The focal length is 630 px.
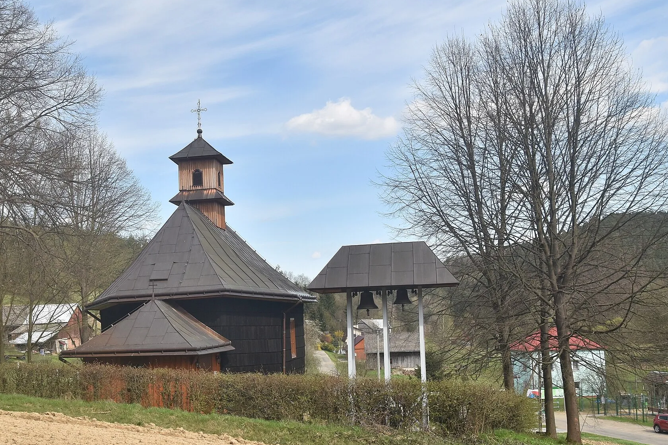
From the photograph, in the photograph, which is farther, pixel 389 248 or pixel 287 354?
pixel 287 354

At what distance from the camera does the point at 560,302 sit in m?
14.2

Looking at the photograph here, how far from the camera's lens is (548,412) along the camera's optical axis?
15618 millimetres

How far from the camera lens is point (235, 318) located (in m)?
19.0

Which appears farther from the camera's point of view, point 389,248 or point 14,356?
point 14,356

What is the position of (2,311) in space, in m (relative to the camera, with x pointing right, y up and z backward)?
(-13.92, -3.75, -25.66)

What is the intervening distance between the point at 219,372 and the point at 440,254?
7.29m

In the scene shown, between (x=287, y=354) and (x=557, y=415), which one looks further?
(x=557, y=415)

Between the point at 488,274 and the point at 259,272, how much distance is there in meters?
9.25

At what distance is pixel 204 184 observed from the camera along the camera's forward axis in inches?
1017

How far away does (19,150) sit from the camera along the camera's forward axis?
14.9 m

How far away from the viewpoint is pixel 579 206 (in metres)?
14.0

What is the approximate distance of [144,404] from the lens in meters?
14.2

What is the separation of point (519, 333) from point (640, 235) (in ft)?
10.9

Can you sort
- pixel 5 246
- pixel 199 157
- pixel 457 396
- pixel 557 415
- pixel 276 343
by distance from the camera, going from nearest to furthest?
pixel 457 396
pixel 5 246
pixel 276 343
pixel 199 157
pixel 557 415

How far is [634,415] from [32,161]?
39.8m

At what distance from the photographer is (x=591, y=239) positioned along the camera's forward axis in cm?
1432

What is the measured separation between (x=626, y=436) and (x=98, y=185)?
2637 centimetres

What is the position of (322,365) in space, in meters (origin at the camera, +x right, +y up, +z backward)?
(-0.88, -10.62, -46.20)

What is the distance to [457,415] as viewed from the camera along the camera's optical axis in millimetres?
13084

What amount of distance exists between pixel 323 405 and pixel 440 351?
554 centimetres

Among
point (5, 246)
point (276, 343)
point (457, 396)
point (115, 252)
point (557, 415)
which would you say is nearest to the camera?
point (457, 396)

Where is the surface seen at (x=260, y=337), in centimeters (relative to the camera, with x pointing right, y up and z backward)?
(-239, -374, -2022)
